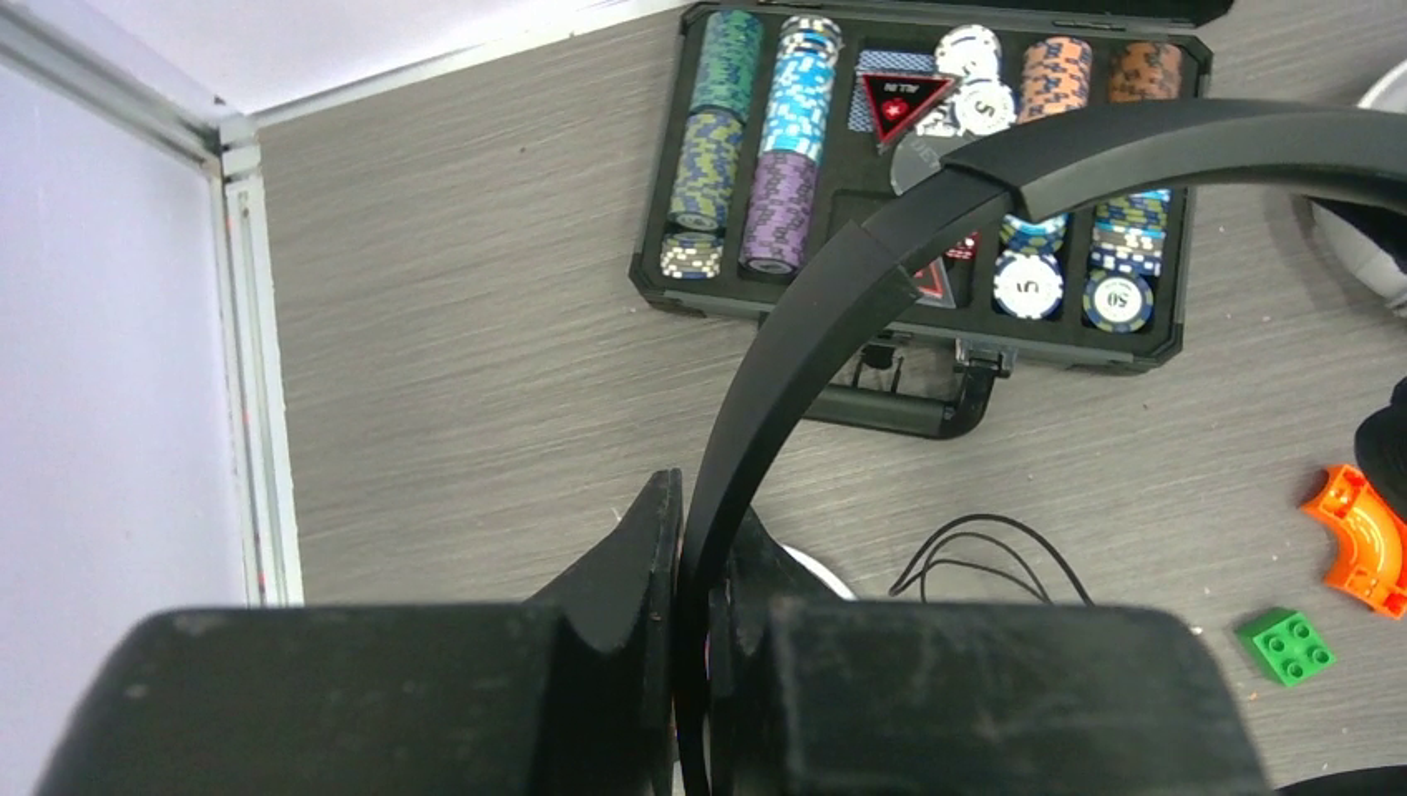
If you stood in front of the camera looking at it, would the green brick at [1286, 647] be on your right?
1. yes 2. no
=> 2
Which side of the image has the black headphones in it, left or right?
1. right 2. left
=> 1
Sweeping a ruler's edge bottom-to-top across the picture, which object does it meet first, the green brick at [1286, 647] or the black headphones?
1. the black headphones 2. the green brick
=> 2
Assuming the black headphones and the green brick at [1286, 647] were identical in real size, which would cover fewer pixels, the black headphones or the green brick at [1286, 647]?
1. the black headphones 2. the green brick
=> 2
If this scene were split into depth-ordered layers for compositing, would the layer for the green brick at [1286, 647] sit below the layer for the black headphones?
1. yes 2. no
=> 1
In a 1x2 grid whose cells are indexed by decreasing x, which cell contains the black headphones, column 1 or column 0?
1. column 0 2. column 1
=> 1
